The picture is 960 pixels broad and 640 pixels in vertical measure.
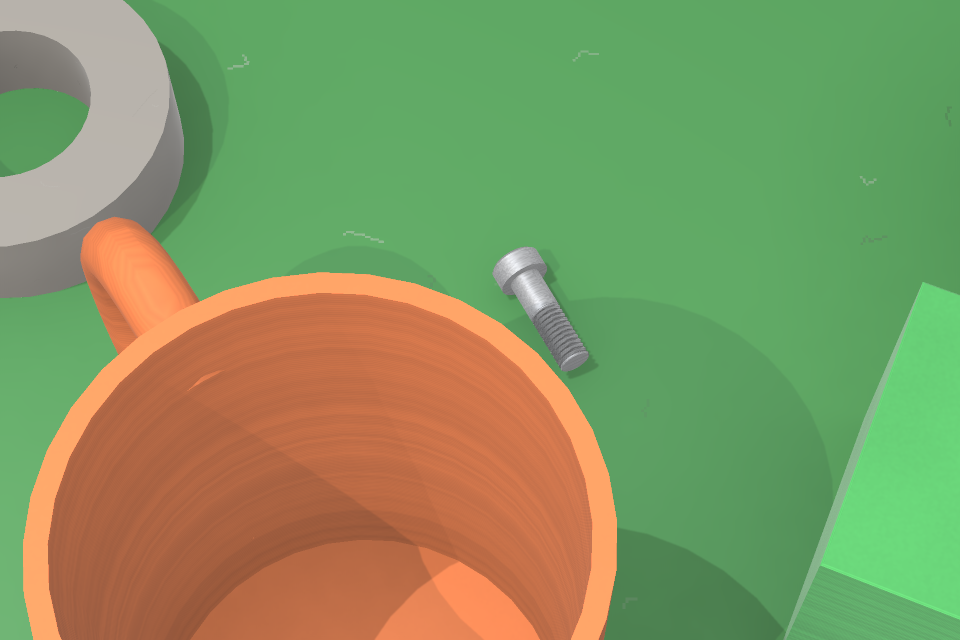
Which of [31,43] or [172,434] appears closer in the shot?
[172,434]

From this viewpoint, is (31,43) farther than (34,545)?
Yes

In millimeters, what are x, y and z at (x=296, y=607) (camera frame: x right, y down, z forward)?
(-31, 48, 321)

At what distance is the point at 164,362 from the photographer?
0.810 feet

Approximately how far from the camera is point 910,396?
0.938 feet

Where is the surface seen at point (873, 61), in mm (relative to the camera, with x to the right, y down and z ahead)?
(77, -51, 376)

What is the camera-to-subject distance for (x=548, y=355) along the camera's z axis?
1.139ft

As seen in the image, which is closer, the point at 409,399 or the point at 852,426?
the point at 409,399

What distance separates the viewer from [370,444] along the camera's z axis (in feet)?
0.951

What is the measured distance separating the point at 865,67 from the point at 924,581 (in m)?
0.135

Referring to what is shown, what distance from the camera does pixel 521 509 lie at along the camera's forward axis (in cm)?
28.2

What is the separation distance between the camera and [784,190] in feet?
1.191

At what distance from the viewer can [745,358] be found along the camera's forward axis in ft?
1.138

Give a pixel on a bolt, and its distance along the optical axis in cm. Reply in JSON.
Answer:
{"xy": [540, 304], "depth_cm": 34.4}

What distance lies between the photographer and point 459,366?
256mm

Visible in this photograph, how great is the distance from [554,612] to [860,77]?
13.7cm

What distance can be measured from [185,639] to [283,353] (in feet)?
0.252

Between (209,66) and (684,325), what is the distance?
10.7 centimetres
